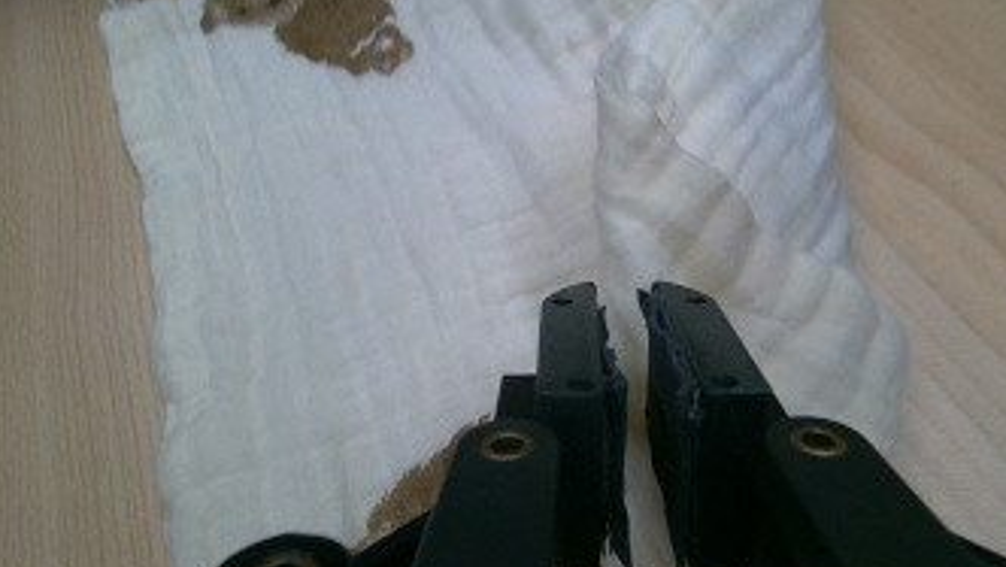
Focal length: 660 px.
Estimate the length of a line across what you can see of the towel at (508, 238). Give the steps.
Actual size ≈ 16.6 cm
Opposite edges: (157, 283), (839, 197)
Size in pixels = sqrt((839 - 157)^2 + (283 - 197)^2) = 687 px
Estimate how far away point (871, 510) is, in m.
0.06
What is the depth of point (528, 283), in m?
0.15
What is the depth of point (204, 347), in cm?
15.4
